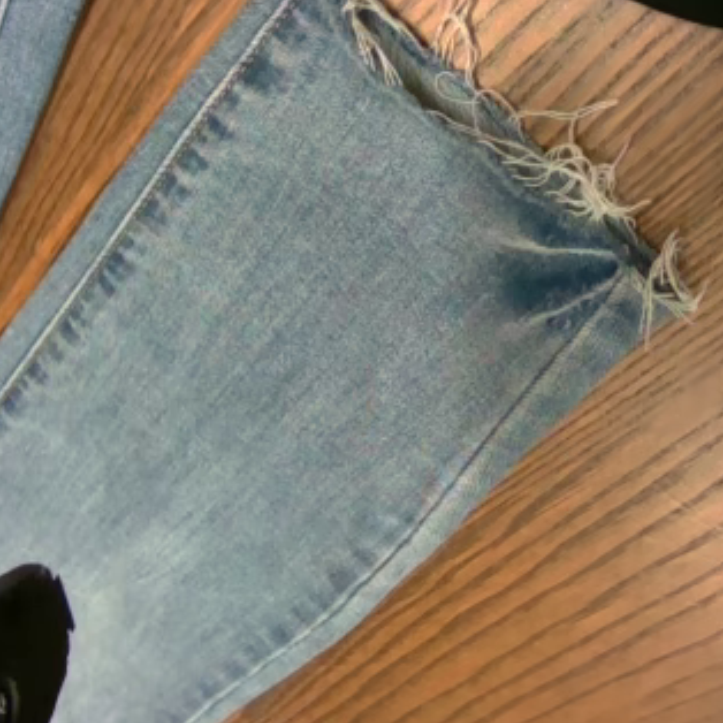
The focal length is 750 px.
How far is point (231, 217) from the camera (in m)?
0.219
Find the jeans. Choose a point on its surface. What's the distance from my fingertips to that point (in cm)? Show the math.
Where the fingertips would meet: pixel (412, 606), depth: about 9.5 cm
Jeans: pixel (337, 302), depth: about 22.0 cm
Forward = object depth - fingertip depth = 22.0 - 9.5 = 12.5 cm
Right of the fingertips: about -2.2 cm
Down from the fingertips: about -4.4 cm
Straight-line distance = sqrt(forward^2 + right^2 + down^2) = sqrt(12.5^2 + (-2.2)^2 + (-4.4)^2) = 13.4 cm
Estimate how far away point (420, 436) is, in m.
0.231
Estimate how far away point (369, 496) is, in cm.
24.9
